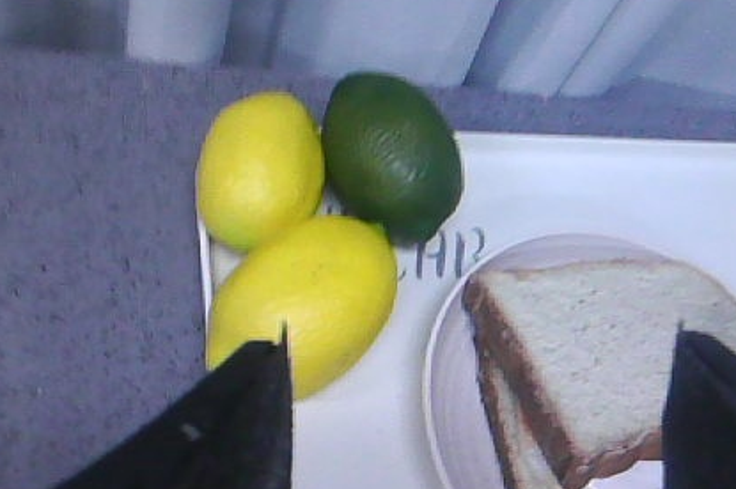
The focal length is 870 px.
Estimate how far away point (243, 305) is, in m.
0.329
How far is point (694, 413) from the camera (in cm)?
10.3
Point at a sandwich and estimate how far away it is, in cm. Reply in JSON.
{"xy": [575, 339], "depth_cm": 37.7}
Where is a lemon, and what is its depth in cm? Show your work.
Position in the image: (259, 174)
Opposite edges: (197, 198), (318, 138)
Span in the image = sqrt((318 - 197)^2 + (198 - 138)^2) = 135 px
True span ≈ 5.7 cm
Distance = focal length * true span / span in the image = 870 * 5.7 / 135 = 36.7 cm
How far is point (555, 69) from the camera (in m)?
0.522
